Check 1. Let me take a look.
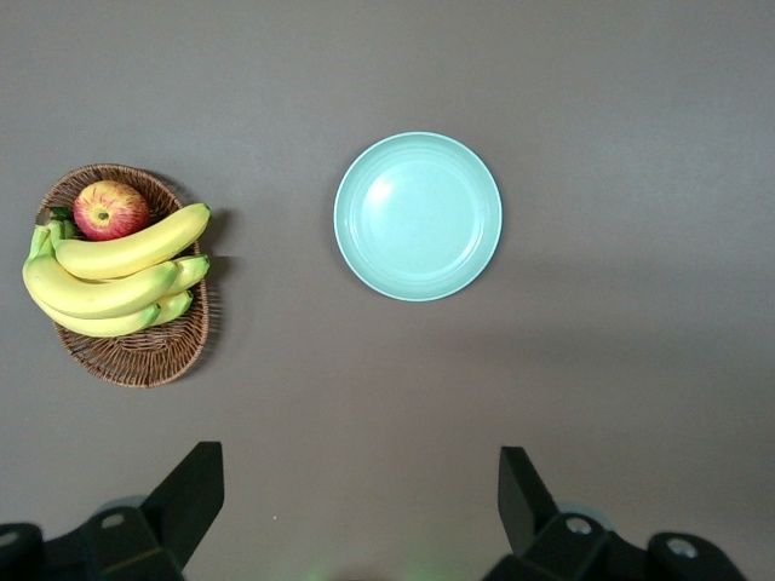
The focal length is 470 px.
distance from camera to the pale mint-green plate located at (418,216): 57.4 cm
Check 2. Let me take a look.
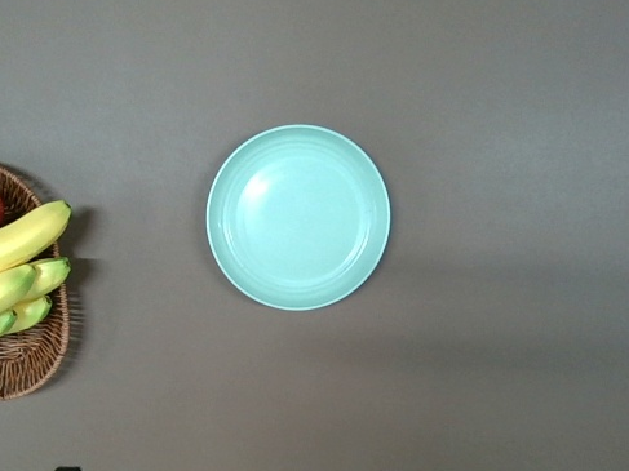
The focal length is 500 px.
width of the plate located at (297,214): 19.9 cm
